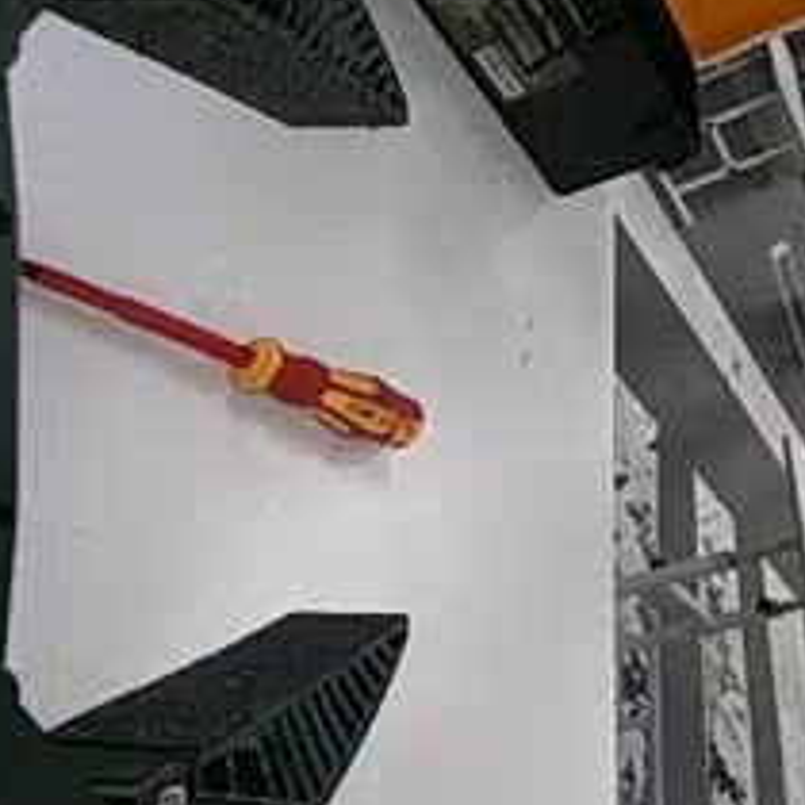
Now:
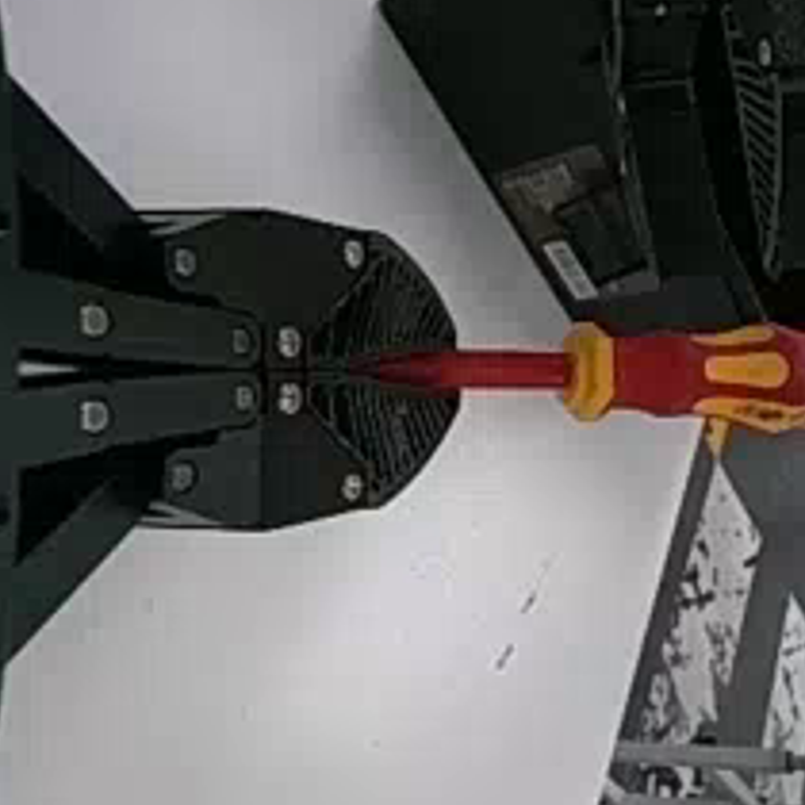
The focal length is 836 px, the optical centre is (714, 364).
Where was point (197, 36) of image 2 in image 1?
out of view
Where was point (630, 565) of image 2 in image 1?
[591, 315]
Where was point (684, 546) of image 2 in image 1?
hidden
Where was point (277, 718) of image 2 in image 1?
[401, 358]
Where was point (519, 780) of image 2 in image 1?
[558, 444]
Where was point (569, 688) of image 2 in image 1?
[573, 391]
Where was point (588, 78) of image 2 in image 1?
out of view
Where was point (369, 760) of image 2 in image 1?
[463, 402]
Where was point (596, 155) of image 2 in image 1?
out of view
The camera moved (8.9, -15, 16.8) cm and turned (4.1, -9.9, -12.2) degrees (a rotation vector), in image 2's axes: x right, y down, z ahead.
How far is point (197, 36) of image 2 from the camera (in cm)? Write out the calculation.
Same point in image 1: out of view, so can't triangulate
Depth by eye ≈ 36.4 cm
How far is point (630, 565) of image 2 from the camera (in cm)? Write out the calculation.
Same point in image 1: (591, 315)
Lens distortion: small
Without the rotation = (591, 315) rotated by (-4.1, 9.9, 12.2) degrees = (742, 365)
Shift in y = 365 − 565 = -200 px
Pixels from centre = 365 − 364 = 1 px
Depth = (focal length × move down − pixels from centre × move ahead) / shift = (836 × (-15) − 1 × 16.8) / (-200) = (-12540 − 16.8) / (-200) = -12556.8 / (-200) = 62.8 cm
